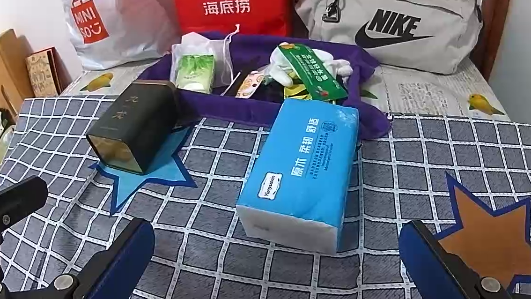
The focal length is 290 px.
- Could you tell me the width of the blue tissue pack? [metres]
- 0.087 meters.
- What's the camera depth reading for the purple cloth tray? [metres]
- 0.532 meters.
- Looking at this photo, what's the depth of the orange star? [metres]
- 0.230 meters.
